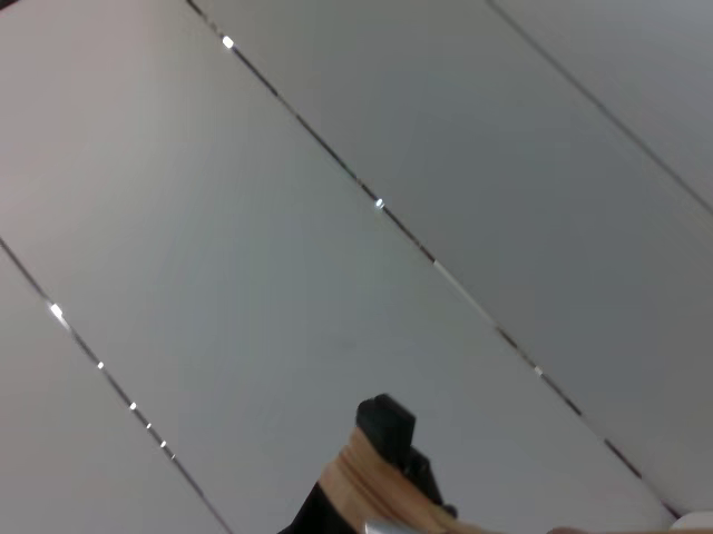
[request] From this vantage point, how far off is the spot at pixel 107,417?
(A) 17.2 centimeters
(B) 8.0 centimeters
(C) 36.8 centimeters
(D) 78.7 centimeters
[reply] D
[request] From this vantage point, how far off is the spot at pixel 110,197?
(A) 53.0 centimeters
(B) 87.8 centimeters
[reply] B
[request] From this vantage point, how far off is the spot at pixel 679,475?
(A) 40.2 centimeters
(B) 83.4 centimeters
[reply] B
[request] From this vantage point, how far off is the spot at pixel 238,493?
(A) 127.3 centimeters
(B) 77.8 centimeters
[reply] B
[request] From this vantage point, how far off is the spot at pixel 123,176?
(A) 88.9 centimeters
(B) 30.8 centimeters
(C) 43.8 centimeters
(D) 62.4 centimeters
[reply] A
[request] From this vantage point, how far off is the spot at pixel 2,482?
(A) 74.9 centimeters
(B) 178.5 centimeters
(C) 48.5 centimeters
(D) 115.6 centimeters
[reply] A
